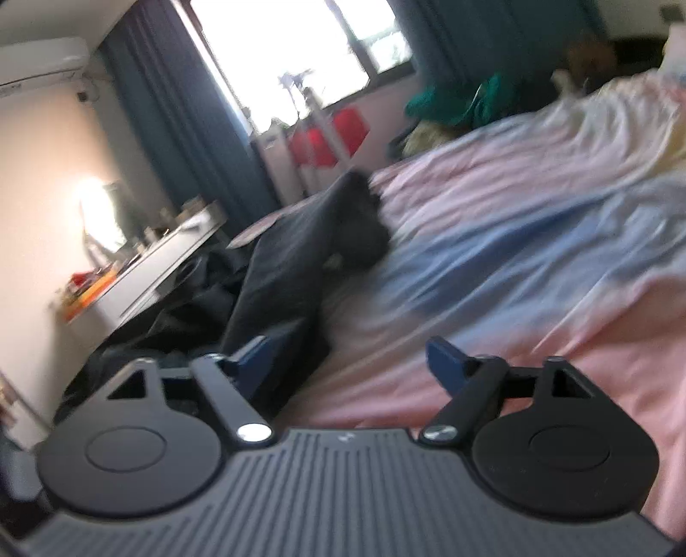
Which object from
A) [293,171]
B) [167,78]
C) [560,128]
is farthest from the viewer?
[167,78]

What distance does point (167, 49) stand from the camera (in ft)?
5.087

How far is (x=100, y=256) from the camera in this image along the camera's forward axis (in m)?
1.378

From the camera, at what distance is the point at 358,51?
5.199ft

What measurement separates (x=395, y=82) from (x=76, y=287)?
2047 millimetres

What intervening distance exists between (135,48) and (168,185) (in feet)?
3.783

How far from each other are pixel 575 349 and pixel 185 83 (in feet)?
7.791

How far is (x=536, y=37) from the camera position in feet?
3.629

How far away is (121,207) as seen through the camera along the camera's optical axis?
1639 millimetres

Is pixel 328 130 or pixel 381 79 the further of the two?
pixel 381 79

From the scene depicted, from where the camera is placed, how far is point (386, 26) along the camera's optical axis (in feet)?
4.831

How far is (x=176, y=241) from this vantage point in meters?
1.576

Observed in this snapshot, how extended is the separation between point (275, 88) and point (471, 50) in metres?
1.224

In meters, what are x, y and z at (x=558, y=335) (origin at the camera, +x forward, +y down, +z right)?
(0.184, 0.046, 0.145)

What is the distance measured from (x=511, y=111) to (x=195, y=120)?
6.222 ft

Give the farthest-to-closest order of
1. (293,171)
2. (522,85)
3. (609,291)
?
(293,171)
(522,85)
(609,291)

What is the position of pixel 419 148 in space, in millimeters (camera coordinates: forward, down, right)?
(1380, -562, 320)

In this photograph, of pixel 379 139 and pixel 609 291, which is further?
pixel 379 139

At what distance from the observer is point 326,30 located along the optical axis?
5.076 feet

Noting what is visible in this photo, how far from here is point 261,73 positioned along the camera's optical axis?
1750 mm

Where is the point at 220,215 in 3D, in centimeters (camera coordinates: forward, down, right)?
(201.3, -36.9, -87.4)

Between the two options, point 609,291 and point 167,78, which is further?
point 167,78

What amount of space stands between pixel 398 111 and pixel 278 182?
88.1 cm
